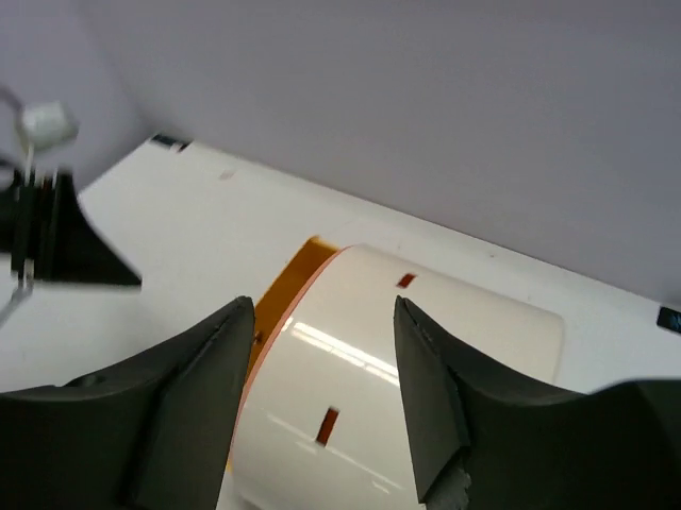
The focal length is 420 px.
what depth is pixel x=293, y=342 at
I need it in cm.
Approx. 26.7 centimetres
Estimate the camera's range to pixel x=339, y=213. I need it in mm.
Approx. 688 millimetres
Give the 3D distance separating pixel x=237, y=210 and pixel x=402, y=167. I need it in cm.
Approx. 30.0 centimetres
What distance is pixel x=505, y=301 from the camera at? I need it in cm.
Approx. 28.5 centimetres
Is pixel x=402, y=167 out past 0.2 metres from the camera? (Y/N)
Y
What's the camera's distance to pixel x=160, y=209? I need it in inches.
Approx. 30.0 inches
